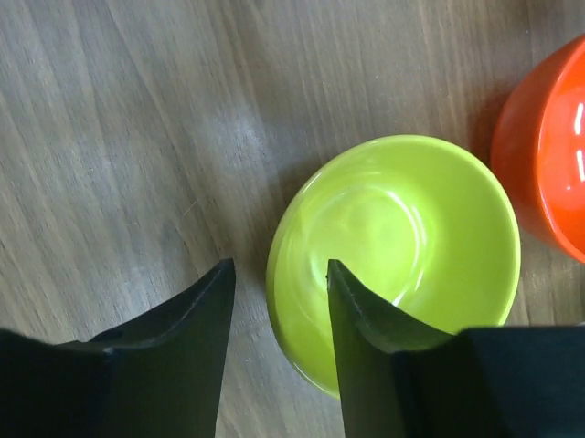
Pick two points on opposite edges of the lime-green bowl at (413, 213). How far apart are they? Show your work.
True span ≈ 10.9 cm
Edges: (268, 305), (508, 200)
Span in pixels = √((508 - 268)² + (305 - 200)²) = 262 px
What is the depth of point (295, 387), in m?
0.20
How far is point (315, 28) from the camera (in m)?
0.17
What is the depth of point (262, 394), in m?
0.19
